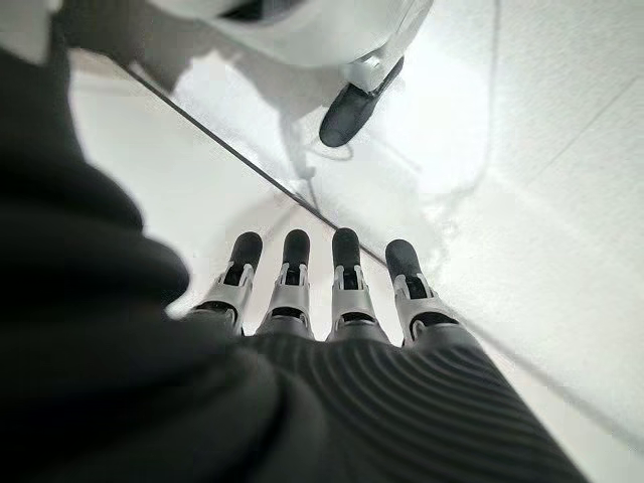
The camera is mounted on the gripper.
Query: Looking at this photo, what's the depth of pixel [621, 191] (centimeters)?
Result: 45.8 centimeters.
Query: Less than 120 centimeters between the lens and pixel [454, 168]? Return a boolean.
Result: True
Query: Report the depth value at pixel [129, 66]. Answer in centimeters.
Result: 56.2 centimeters.
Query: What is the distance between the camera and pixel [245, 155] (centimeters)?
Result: 57.7 centimeters.
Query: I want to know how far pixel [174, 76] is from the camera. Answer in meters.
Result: 0.557 meters.
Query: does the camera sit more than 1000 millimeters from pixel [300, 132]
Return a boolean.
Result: False
